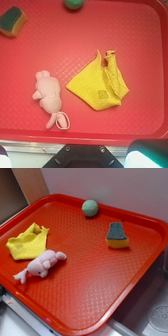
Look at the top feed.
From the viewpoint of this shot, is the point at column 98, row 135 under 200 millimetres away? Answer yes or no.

No

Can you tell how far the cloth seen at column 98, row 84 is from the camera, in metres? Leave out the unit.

0.305

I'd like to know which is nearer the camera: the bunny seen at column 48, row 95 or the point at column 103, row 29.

bunny seen at column 48, row 95

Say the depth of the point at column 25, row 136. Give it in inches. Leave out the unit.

10.3

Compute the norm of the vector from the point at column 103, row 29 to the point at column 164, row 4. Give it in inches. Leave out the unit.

5.5

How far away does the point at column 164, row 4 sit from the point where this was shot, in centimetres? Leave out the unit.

34.1

